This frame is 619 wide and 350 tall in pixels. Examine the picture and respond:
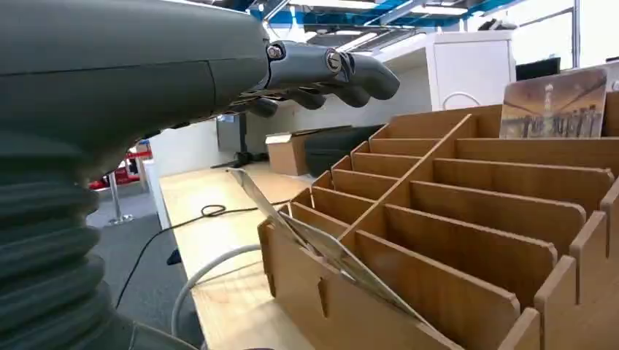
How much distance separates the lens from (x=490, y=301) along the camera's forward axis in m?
0.111

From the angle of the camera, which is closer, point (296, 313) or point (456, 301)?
point (456, 301)

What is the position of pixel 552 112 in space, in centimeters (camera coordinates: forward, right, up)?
(18.0, 13.8, 3.7)

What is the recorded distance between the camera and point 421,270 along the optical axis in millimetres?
140

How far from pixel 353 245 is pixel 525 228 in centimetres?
8.8

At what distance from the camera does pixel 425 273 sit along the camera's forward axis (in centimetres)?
13.8

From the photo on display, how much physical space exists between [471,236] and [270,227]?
0.510ft

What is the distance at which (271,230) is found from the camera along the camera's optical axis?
0.252 metres

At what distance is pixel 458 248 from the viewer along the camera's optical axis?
153 millimetres

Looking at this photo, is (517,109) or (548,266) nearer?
(548,266)

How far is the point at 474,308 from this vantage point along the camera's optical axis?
4.65 inches

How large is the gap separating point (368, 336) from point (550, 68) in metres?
2.818

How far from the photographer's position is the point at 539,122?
185 mm

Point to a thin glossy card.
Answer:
[320,247]

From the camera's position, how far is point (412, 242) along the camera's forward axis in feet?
0.591

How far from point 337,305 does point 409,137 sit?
17.5 centimetres

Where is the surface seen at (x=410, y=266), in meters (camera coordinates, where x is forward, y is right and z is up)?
(0.146, 0.045, -0.042)

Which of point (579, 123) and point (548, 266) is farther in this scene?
point (579, 123)
